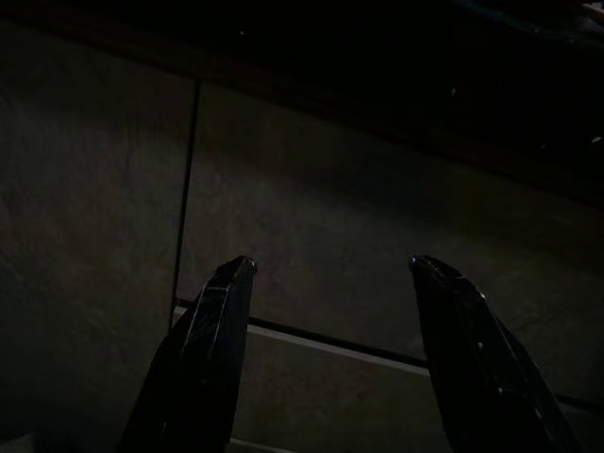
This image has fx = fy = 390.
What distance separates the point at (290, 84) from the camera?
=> 18.0 centimetres
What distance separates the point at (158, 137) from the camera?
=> 20.4 centimetres
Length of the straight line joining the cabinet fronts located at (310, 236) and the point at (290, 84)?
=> 9.2 centimetres
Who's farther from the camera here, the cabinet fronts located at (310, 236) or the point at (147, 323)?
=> the point at (147, 323)
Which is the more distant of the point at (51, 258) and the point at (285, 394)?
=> the point at (285, 394)
